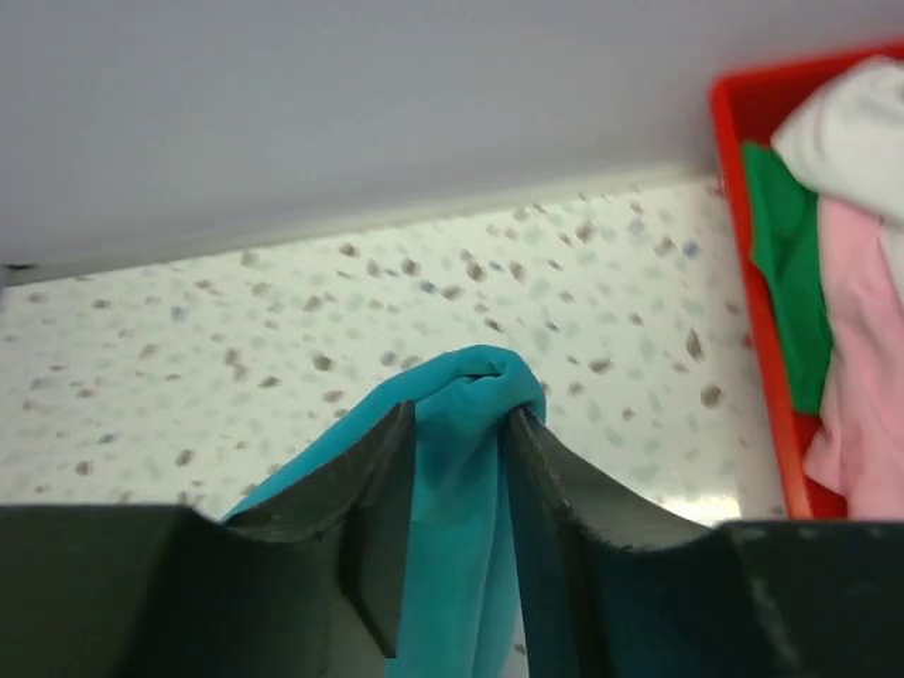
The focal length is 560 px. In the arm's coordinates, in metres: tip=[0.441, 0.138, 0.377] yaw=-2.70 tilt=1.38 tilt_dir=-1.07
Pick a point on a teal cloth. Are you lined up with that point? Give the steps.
Teal cloth: pixel (459, 601)
Going straight down, the gripper lands at: (458, 414)
Gap right in the image ≈ -0.008 m
Gap up in the image ≈ -0.044 m
Image right, in the arm's axes = (cos(yaw), sin(yaw)) = (cos(-2.70), sin(-2.70)) = (-0.904, -0.427)
Image up, in the arm's axes = (-sin(yaw), cos(yaw)) = (0.427, -0.904)
Move = gap right × image right + gap up × image up = -0.008 × (-0.904, -0.427) + (-0.044) × (0.427, -0.904) = (-0.012, 0.043) m
Goal = tip + move = (0.441, 0.138) + (-0.012, 0.043) = (0.429, 0.181) m
Length of the move = √((-0.012)² + 0.043²) = 0.045 m
Lined up (within 0.02 m)? 0.045 ≥ 0.02, so no
